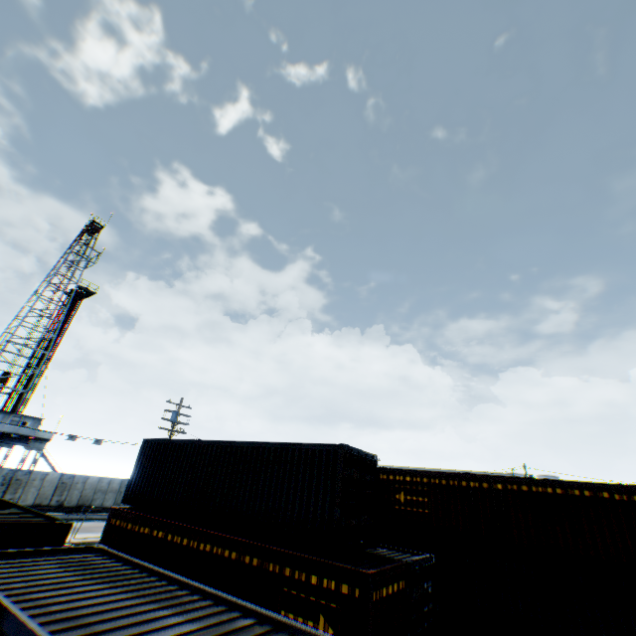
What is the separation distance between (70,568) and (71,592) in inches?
51.8

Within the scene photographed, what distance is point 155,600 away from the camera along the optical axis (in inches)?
187

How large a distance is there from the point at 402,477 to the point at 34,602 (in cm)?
1543

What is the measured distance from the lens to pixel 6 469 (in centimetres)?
2811

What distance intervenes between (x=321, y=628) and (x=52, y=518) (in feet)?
28.3

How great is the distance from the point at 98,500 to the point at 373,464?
117 ft

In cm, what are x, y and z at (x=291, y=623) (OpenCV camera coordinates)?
(-35, 406, 423)

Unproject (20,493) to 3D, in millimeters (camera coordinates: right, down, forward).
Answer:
(-26747, 15763, 28578)

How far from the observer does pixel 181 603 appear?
15.6 ft

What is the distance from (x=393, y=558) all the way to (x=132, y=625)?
26.1 feet

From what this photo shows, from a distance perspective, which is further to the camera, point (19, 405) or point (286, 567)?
point (19, 405)

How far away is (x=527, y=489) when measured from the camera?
44.8 ft

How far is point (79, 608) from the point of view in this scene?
166 inches

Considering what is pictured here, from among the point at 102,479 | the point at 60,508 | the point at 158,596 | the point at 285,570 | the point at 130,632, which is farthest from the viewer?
the point at 102,479

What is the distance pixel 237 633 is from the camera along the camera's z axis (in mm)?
4043

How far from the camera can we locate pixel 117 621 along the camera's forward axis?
394 centimetres

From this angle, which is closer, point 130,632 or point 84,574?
point 130,632

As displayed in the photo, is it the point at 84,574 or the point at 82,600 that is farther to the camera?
the point at 84,574

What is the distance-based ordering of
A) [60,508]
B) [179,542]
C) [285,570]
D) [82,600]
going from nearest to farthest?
1. [82,600]
2. [285,570]
3. [179,542]
4. [60,508]

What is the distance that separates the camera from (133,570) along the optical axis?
594 cm

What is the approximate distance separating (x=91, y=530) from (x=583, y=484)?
3338cm

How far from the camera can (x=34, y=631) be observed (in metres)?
3.29

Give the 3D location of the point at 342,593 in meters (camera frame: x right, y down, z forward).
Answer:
(0.59, 6.67, 7.70)
